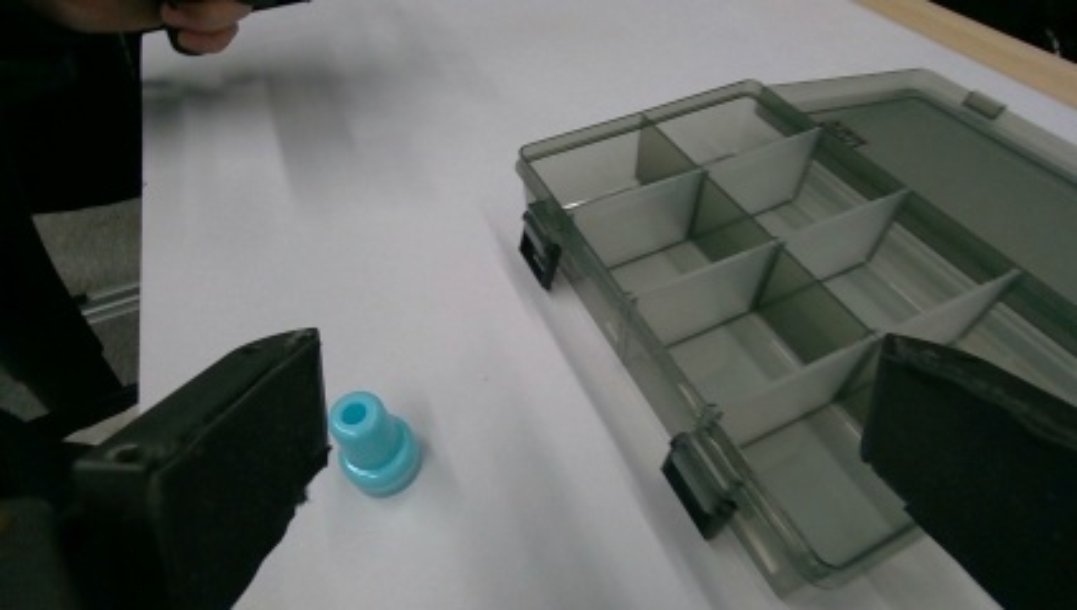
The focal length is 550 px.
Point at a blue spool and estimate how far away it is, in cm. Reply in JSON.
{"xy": [372, 433], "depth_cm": 17.0}
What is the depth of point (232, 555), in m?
0.065
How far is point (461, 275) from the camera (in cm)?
25.9
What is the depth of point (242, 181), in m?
0.314
